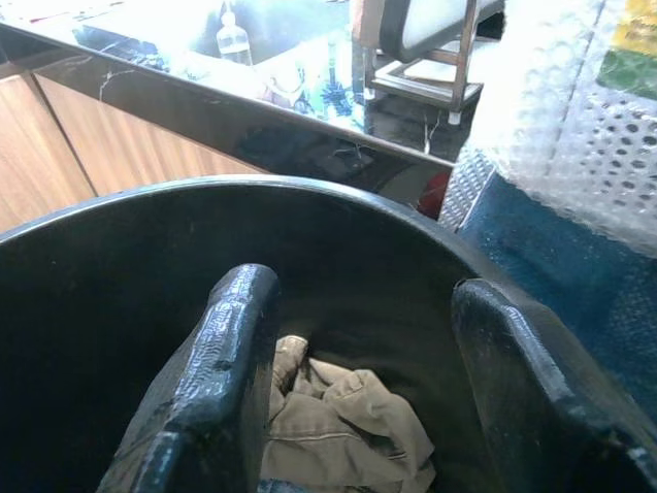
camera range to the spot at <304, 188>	19.8 cm
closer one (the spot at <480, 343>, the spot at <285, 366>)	the spot at <480, 343>
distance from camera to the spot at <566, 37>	16.7 cm
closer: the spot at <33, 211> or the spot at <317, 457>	the spot at <317, 457>
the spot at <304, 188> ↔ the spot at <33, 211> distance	108.5 cm
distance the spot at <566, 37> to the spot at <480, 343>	14.7 cm
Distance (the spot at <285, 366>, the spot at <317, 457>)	6.3 cm
